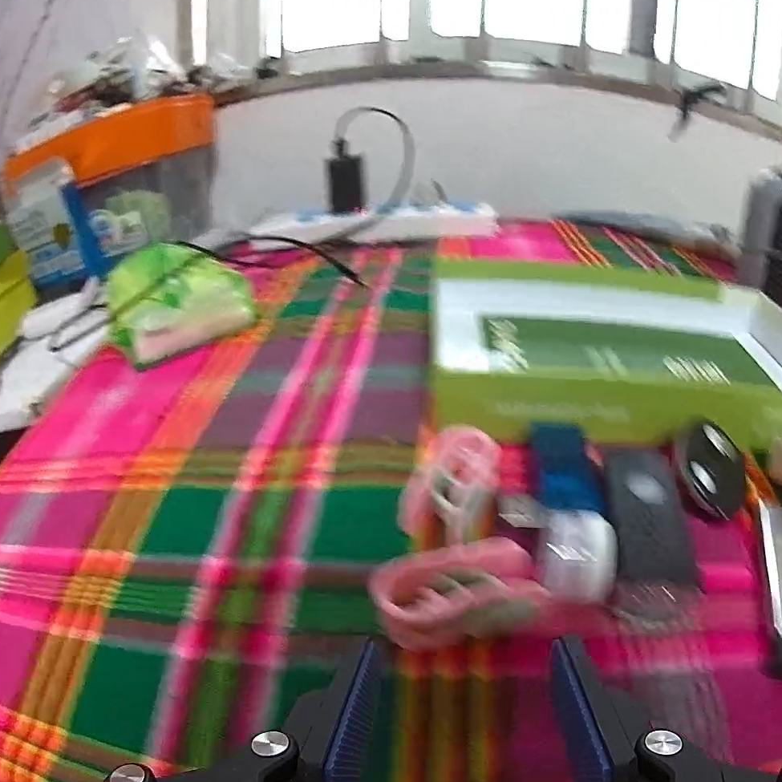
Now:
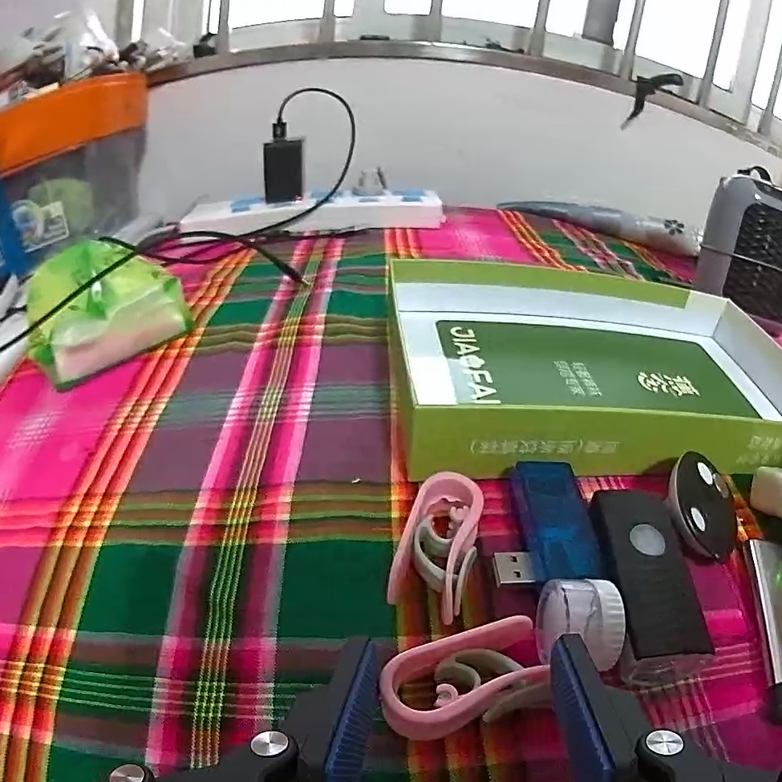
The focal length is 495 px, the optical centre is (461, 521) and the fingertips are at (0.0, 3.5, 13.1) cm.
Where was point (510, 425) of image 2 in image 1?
[527, 390]
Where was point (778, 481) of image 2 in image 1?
out of view
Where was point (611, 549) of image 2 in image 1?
[611, 494]
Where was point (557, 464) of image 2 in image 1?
[570, 426]
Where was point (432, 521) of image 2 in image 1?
[452, 469]
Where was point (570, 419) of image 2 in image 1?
[585, 388]
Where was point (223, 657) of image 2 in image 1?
[258, 573]
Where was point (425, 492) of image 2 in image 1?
[447, 445]
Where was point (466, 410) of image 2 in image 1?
[484, 373]
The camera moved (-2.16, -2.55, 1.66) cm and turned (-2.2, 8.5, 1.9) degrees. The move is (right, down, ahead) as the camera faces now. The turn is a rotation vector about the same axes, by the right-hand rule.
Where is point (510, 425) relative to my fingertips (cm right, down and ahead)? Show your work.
Match in image 1: (527, 390)
Lens distortion: small
Corrected for the turn = (527, 390) rotated by (2.2, -8.5, -1.9) degrees = (449, 370)
Parallax in x = 449 − 510 = -61 px
Pixels from centre = 449 − 461 = -12 px
Depth = (focal length × move right − pixels from centre × move ahead) / parallax = (495 × (-2.16) − (-12) × 1.66) / (-61) = (-1069.2 − (-19.92)) / (-61) = -1049.28 / (-61) = 17.2 cm
Right of the camera = (x − centre x) × depth / focal length = (510 − 461) × 17.2 / 495 = 1.7 cm
Down from the camera = (y − centre y) × depth / focal length = (425 − 521) × 17.2 / 495 = -3.3 cm
From the fingertips = (right, down, depth) − fingertips = (1.7, -3.3, 17.2) − (0.0, 3.5, 13.1) = (1.7, -6.8, 4.1) cm
Would closing now pinch that exact spot? no
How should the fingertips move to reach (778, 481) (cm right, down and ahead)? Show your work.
Match in image 1: out of view, so can't triangulate
Depth ≈ 18.0 cm
Right of the camera ≈ 13.6 cm
Down from the camera ≈ -1.7 cm
From the fingertips = (right, down, depth) − fingertips = (13.6, -1.7, 18.0) − (0.0, 3.5, 13.1) = (13.6, -5.2, 4.9) cm
Would closing now pinch that exact spot? no
